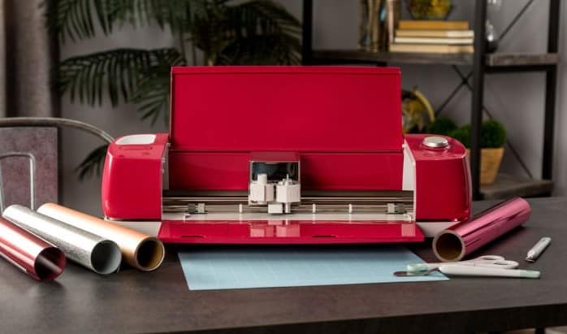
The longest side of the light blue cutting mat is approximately 1 ft.
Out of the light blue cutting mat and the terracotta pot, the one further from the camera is the terracotta pot.
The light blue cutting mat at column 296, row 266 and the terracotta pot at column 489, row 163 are 5 ft apart.
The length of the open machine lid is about 1 ft.
